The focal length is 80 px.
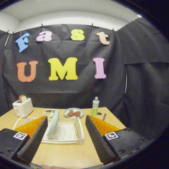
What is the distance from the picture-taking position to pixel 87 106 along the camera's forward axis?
983 mm

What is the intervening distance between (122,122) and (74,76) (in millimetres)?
1099

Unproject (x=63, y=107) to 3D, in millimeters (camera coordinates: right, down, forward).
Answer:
(-253, 337, 902)

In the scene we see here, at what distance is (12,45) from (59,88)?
3.398ft

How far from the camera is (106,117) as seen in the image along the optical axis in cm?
62.5

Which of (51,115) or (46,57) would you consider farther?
(46,57)

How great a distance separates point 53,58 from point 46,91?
454 millimetres

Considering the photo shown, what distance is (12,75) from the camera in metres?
0.65

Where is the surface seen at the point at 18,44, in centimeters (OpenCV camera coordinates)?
(-83.3, -66.2, 60.3)

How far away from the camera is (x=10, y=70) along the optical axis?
2.069ft

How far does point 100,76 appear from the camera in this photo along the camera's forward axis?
0.97 meters

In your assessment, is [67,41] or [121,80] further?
[121,80]

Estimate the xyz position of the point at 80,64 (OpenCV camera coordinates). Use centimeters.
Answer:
(-4.2, -27.0, 88.6)

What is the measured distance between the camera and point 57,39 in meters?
0.76

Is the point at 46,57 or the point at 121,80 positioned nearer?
the point at 46,57

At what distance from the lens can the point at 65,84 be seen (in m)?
0.87

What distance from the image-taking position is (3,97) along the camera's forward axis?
576 millimetres

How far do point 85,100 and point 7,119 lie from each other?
3.050 feet

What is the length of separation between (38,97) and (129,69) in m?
1.29

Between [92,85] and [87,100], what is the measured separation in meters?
0.22

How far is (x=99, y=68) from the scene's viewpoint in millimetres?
950
